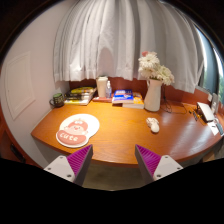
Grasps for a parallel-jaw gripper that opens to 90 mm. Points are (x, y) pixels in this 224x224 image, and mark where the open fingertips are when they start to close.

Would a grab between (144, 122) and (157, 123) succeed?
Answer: Yes

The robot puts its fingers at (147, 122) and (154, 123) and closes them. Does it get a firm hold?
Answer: No

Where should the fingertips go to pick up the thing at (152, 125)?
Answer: [[147, 126], [159, 125]]

